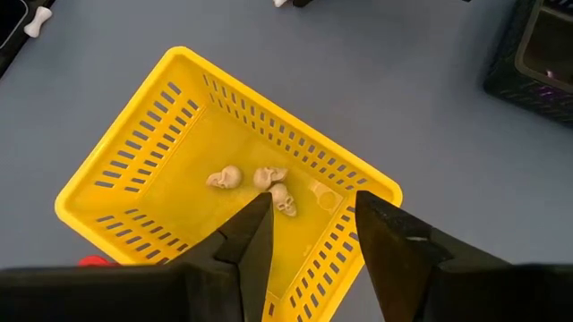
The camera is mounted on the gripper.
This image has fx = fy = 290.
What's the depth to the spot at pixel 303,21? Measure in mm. The depth is 230 mm.
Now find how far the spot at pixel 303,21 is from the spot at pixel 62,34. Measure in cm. Approximately 19.0 cm.
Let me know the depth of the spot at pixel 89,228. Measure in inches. The camera is 5.9 in from the spot at pixel 89,228.
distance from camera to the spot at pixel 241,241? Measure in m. It's 0.069 m away.
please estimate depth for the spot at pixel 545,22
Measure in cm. It's 22.6 cm away.
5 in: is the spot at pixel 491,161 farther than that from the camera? Yes.
